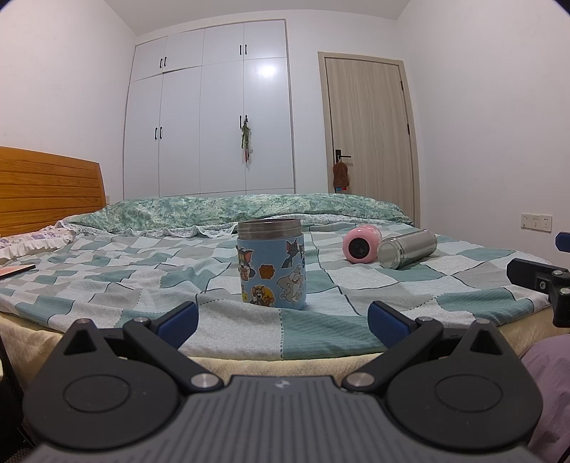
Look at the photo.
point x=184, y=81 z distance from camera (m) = 2.204
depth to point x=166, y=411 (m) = 0.046
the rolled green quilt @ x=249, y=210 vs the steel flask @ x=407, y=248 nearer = steel flask
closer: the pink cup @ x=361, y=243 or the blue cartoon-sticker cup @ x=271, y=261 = blue cartoon-sticker cup
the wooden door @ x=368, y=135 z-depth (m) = 2.318
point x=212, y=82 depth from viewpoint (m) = 2.218
